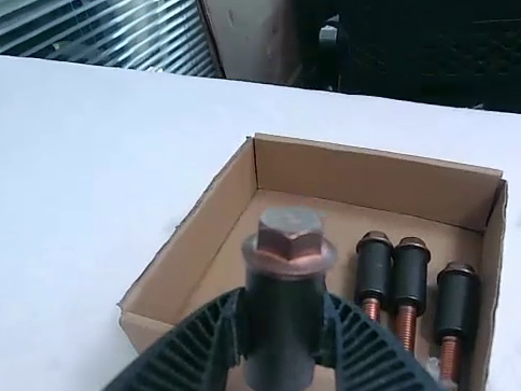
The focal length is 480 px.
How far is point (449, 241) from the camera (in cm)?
31.8
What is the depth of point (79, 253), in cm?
32.0
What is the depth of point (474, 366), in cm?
23.5
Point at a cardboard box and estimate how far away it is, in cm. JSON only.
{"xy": [447, 217], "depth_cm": 32.9}
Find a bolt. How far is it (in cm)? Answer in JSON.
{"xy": [375, 247], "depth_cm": 29.2}
